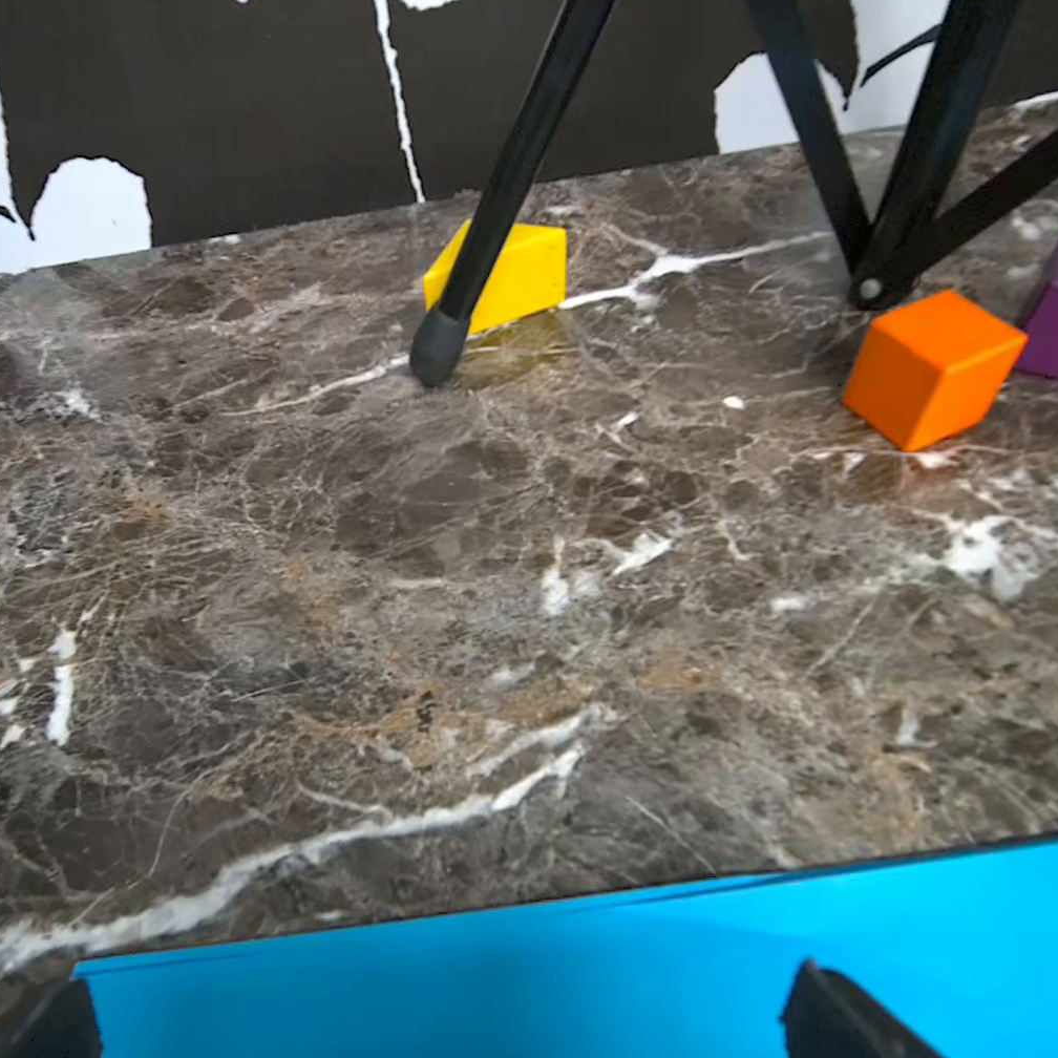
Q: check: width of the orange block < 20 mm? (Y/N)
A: N
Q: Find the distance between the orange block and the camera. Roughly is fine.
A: Its depth is about 204 mm.
